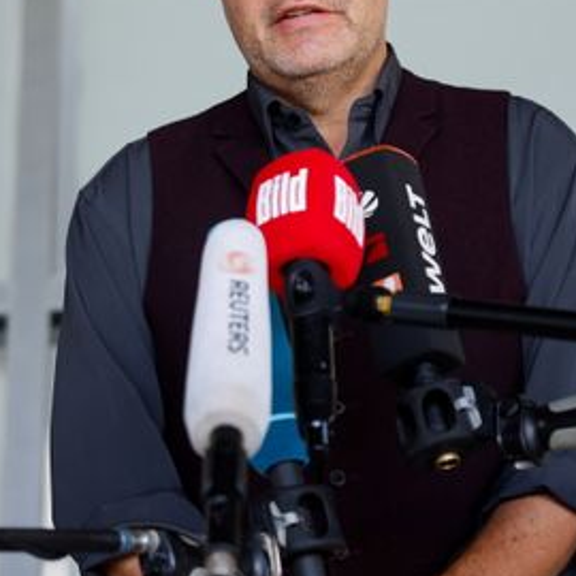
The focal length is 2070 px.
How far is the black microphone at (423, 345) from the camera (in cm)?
156.0
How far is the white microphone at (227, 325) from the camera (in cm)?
139.6
